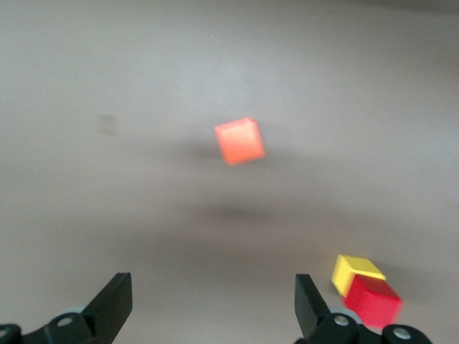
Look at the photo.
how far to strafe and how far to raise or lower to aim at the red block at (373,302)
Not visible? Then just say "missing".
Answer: Right by 7.6 inches, then down by 4.6 inches.
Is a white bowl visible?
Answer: Nope.
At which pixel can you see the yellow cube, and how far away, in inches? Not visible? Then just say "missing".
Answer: (356,270), 15.9 inches
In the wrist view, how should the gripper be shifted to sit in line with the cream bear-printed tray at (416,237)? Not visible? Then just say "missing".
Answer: missing
